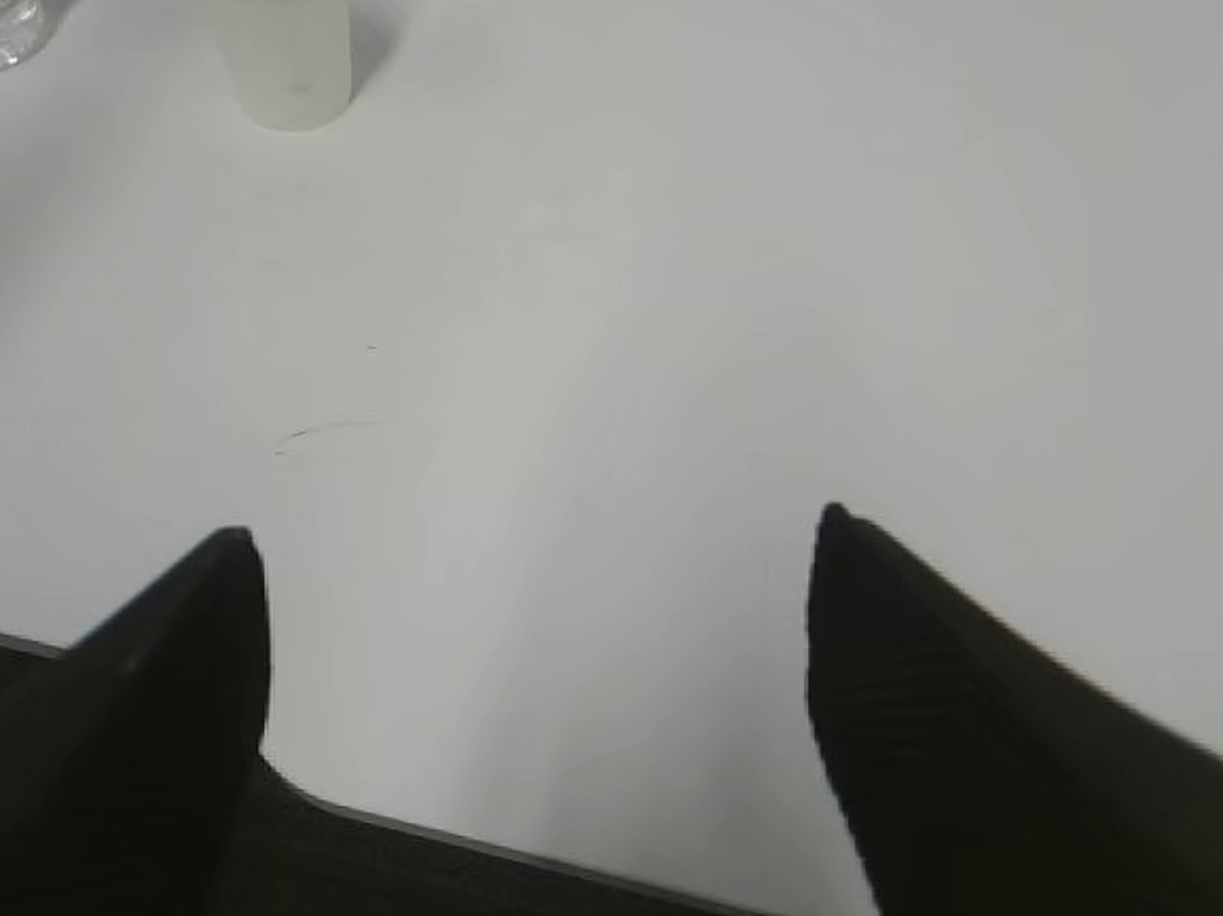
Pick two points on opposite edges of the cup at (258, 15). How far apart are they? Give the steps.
Real size ≈ 6.0 cm
Endpoints: (203, 16), (349, 14)
Size in pixels = √((349 − 203)² + (16 − 14)²) = 146 px
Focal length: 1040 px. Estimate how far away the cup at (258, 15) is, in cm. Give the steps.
Depth = focal length × real size / size in pixels = 1040 × 6.0 / 146 = 42.7 cm
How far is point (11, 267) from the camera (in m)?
0.430
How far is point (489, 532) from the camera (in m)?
0.368
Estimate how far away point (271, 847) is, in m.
0.307
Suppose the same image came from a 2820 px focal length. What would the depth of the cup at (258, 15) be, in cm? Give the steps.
Depth = focal length × real size / size in pixels = 2820 × 6.0 / 146 = 115.9 cm
